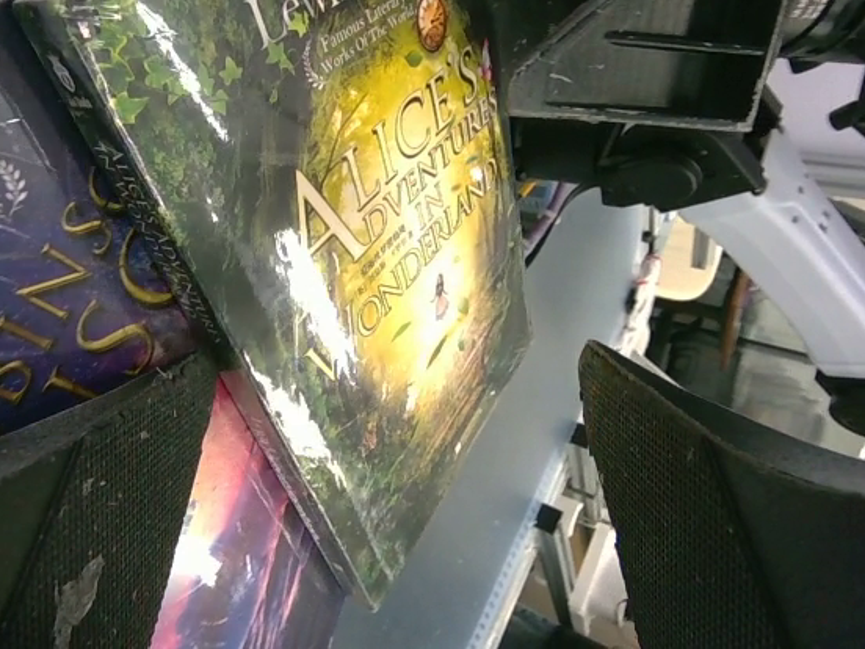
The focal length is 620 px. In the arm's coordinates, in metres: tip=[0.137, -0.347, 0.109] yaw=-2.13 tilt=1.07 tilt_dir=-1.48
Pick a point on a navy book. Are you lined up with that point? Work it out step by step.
Navy book: pixel (28, 300)
Where the gripper would land if it went straight down: (312, 329)
Error right in the image ≈ -0.064 m
Error up in the image ≈ 0.026 m
Image right, in the arm's axes = (cos(yaw), sin(yaw)) = (cos(-2.13), sin(-2.13)) = (-0.531, -0.848)
Image up, in the arm's axes = (-sin(yaw), cos(yaw)) = (0.848, -0.531)
Move = error right × image right + error up × image up = -0.064 × (-0.531, -0.848) + 0.026 × (0.848, -0.531) = (0.056, 0.040) m
New position = tip + move = (0.137, -0.347) + (0.056, 0.040) = (0.193, -0.307) m
Distance to move = √(0.056² + 0.040²) = 0.069 m
Lined up (within 0.02 m)? 0.069 ≥ 0.02, so no
